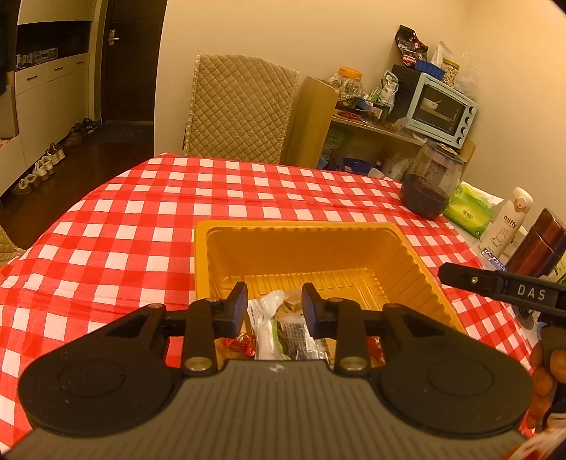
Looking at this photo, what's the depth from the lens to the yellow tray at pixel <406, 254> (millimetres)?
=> about 319 mm
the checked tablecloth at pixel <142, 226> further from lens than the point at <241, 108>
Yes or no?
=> no
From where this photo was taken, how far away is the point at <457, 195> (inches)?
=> about 22.4 in
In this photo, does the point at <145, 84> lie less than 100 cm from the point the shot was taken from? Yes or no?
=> no
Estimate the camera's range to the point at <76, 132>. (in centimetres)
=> about 196.0 cm
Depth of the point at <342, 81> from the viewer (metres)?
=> about 1.056 m
